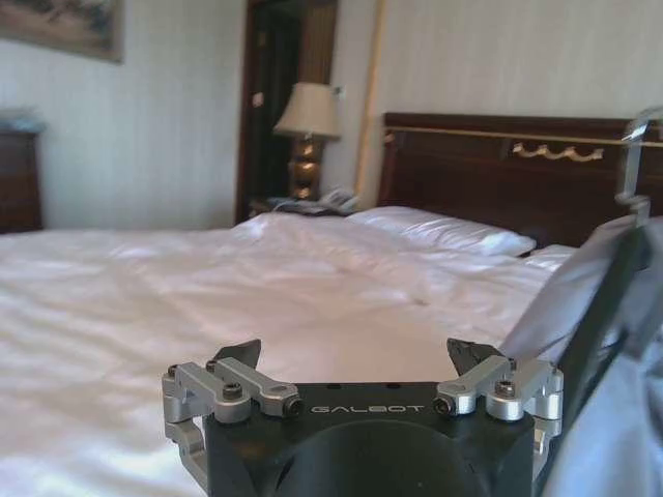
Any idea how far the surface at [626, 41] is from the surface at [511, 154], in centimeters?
58 centimeters.
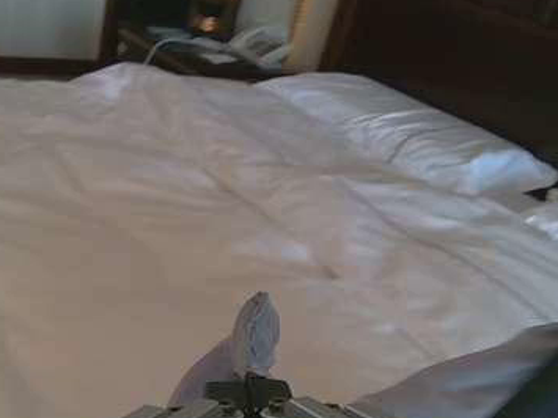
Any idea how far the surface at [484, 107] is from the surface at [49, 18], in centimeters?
255 centimeters.
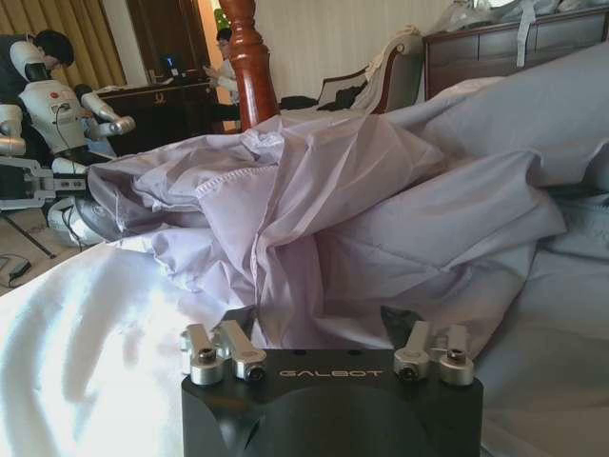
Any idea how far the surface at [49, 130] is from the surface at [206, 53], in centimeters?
325 centimeters.
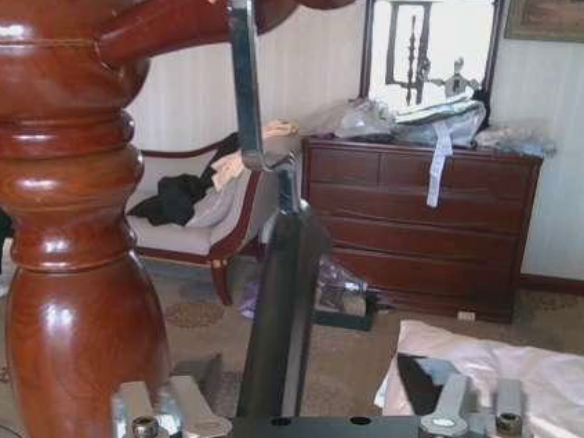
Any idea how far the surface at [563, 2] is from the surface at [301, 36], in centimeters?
138 centimeters.
